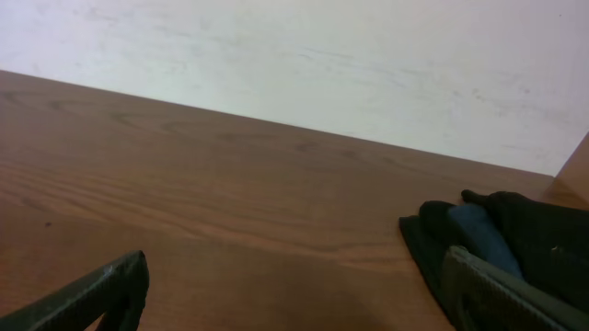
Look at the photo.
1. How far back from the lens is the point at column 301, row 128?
The point at column 301, row 128 sits about 61.1 centimeters away.
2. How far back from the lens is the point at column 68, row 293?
The point at column 68, row 293 sits about 6.7 centimeters away.
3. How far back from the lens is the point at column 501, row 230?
The point at column 501, row 230 sits about 39.3 centimeters away.
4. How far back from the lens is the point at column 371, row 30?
The point at column 371, row 30 sits about 51.4 centimeters away.
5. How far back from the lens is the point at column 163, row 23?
The point at column 163, row 23 sits about 52.9 centimeters away.
